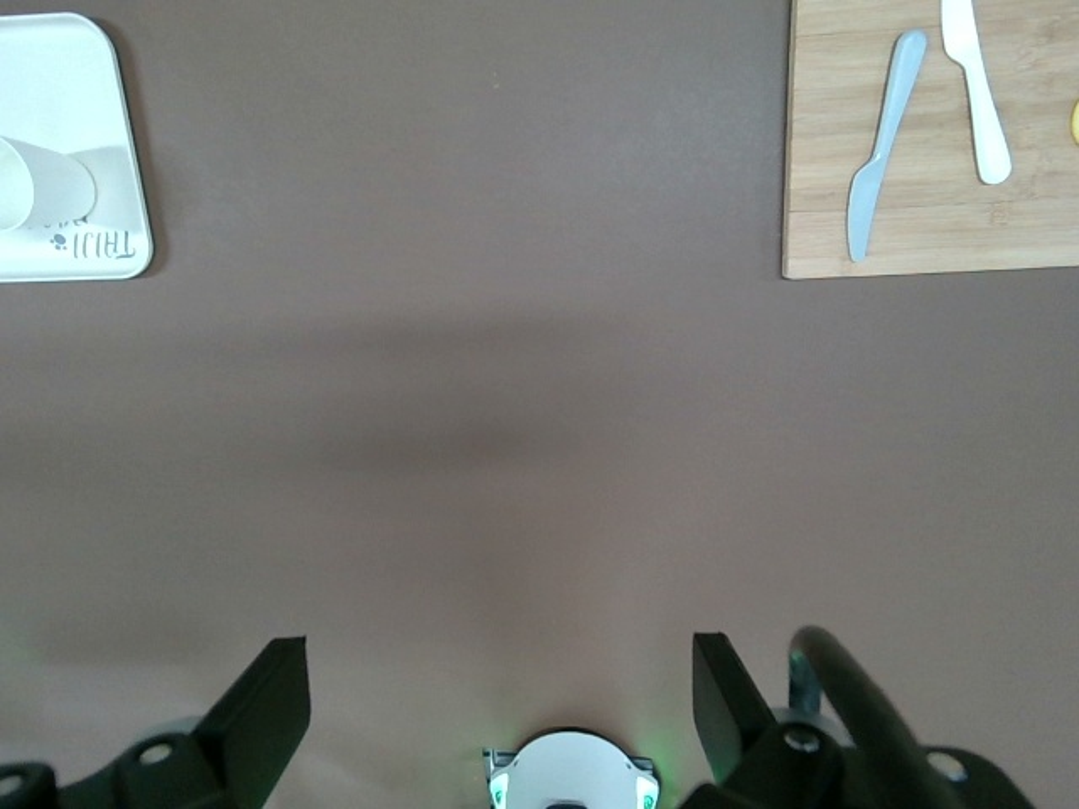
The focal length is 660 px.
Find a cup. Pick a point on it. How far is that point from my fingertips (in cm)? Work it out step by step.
Where the fingertips would meet: pixel (500, 644), depth ≈ 16.4 cm
Cup: pixel (46, 189), depth ≈ 57.5 cm
Forward = object depth - fingertip depth = 57.5 - 16.4 = 41.1 cm
Right of the fingertips ≈ -43.1 cm
Down from the fingertips ≈ -25.3 cm
Total distance = √(forward² + right² + down²) = √(41.1² + (-43.1)² + (-25.3)²) = 64.7 cm
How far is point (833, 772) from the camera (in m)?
0.098
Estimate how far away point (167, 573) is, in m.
0.703
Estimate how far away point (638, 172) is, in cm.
54.6
